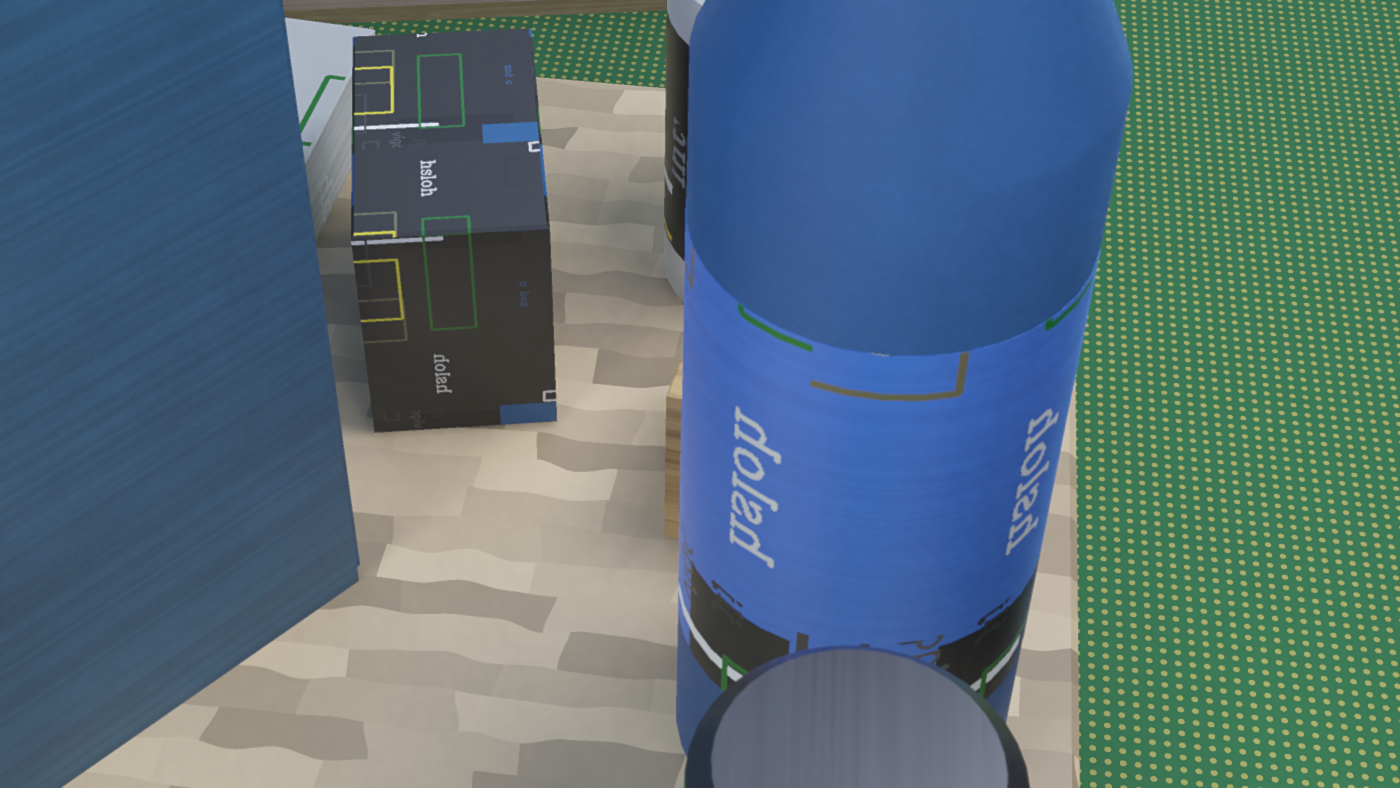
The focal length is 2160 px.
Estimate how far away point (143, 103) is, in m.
0.397
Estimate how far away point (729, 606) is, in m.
0.435
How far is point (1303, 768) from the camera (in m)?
1.280
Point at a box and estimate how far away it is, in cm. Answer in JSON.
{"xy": [451, 230], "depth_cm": 51.8}
